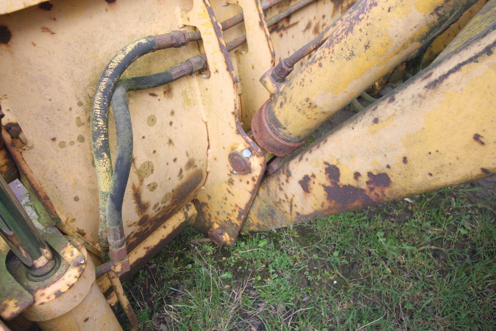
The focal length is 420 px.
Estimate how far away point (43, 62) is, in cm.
63.6
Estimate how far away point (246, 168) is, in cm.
89.1
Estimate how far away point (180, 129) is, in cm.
86.5
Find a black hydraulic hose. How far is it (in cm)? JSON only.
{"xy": [101, 130], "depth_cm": 67.9}
